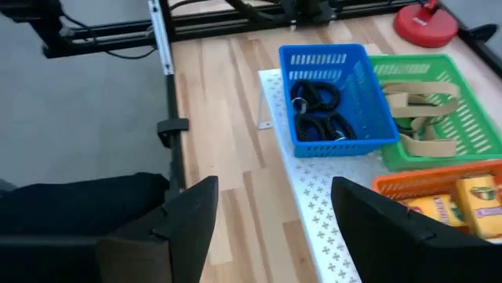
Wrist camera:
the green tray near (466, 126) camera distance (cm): 29.5
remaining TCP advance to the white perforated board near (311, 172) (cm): 17.9
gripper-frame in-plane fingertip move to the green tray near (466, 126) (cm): right 24.0, down 3.0
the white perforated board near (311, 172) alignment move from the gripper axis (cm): right 6.1, down 8.5
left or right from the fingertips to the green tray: right
